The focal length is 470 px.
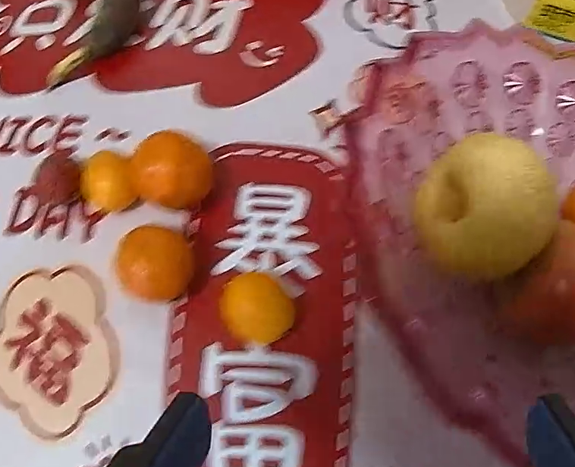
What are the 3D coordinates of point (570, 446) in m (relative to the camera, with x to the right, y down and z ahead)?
(0.058, 0.044, 0.077)

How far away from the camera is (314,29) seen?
336 millimetres

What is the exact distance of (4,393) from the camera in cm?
20.9

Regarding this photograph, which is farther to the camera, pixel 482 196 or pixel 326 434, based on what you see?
pixel 326 434

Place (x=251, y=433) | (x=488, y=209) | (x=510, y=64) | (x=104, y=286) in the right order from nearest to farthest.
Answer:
1. (x=488, y=209)
2. (x=251, y=433)
3. (x=104, y=286)
4. (x=510, y=64)

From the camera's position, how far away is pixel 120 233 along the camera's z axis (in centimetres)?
25.2

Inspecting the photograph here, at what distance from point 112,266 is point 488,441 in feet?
0.67

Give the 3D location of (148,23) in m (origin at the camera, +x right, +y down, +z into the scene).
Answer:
(-0.114, -0.166, 0.332)

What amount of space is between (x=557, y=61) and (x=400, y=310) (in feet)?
0.72

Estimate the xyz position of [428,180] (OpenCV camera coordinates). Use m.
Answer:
(0.067, -0.026, 0.216)

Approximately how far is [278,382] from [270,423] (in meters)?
0.02

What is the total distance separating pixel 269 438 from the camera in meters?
0.21

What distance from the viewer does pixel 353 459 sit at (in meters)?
0.21

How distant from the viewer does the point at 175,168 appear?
23.1cm

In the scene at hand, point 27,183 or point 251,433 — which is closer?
point 251,433

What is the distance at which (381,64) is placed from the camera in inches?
8.75

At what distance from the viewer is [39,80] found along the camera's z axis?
30.3cm

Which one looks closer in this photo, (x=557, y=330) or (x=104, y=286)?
(x=557, y=330)

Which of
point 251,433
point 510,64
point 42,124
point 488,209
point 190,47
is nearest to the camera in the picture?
point 488,209

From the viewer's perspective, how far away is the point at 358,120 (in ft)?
0.68

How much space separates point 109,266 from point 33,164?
0.320ft

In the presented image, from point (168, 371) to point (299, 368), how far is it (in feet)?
0.22

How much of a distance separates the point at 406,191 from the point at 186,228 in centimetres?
12.0
